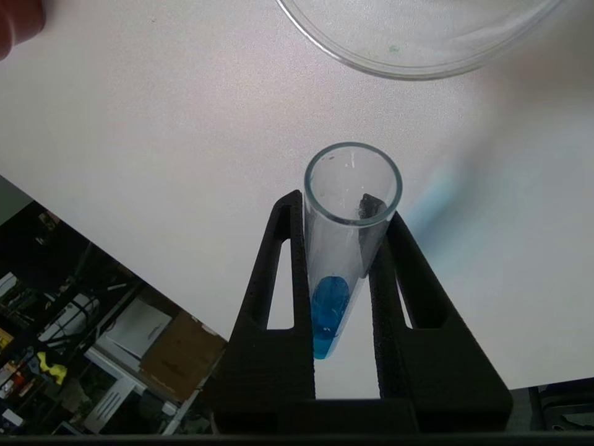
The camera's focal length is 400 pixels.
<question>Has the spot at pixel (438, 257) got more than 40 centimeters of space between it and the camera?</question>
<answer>Nope</answer>
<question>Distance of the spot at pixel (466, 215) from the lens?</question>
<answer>18.7 centimeters</answer>
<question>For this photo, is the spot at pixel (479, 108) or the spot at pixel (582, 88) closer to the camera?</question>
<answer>The spot at pixel (582, 88)</answer>
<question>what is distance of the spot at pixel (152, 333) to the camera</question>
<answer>259.5 centimeters</answer>
